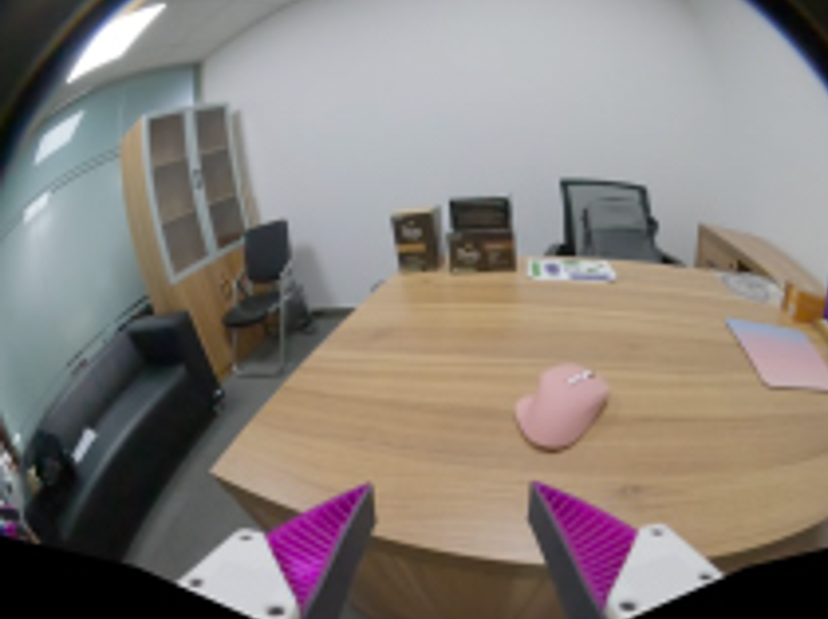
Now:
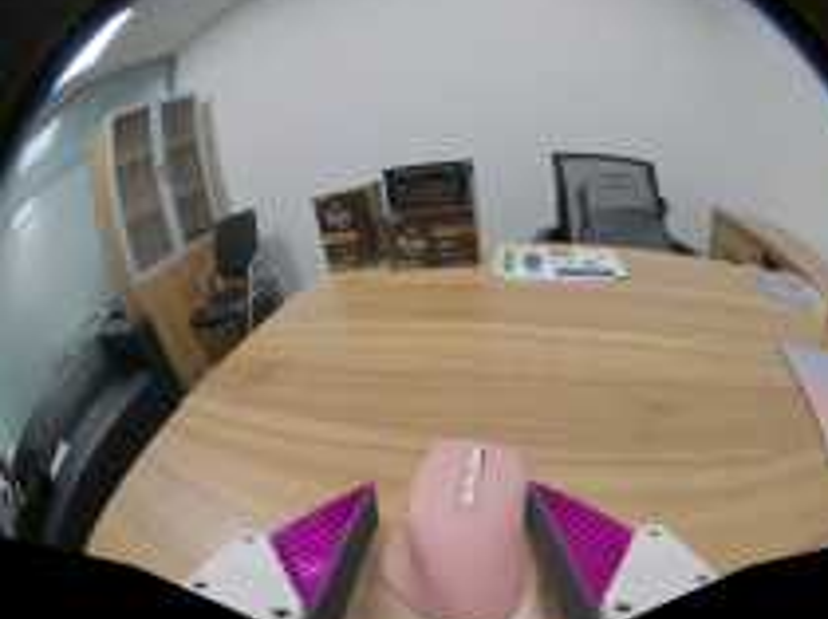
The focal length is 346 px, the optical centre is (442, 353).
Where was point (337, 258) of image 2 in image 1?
[406, 263]
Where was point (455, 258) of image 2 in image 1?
[499, 265]
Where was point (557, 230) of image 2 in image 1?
[565, 246]
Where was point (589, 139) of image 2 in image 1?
[592, 165]
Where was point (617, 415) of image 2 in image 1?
[611, 349]
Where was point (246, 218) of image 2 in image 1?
[278, 227]
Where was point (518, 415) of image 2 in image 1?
[557, 348]
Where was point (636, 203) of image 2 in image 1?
[631, 222]
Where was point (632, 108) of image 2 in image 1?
[630, 136]
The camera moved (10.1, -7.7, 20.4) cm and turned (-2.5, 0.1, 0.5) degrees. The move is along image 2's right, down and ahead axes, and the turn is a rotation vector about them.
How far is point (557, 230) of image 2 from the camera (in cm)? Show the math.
Match in image 1: (565, 246)
Lens distortion: too large to triangulate
Depth by eye: about 112.1 cm
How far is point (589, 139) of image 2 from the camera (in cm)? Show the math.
Match in image 1: (592, 165)
Lens distortion: too large to triangulate
Depth by eye: about 129.1 cm
